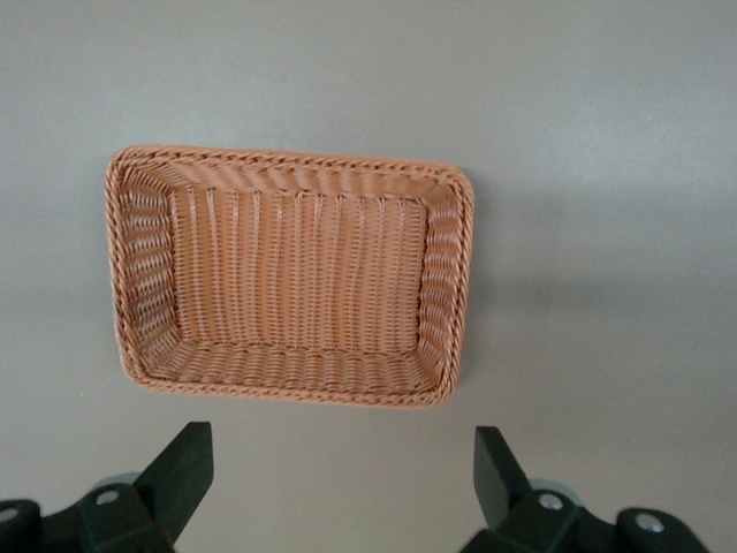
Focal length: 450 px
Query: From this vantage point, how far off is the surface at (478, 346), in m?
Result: 0.513
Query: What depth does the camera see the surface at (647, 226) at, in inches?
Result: 19.0
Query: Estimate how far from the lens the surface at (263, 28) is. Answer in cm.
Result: 44.0
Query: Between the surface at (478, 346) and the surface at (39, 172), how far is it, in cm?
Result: 51.6
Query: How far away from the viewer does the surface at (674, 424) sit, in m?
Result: 0.533
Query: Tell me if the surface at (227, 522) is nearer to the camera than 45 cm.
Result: no
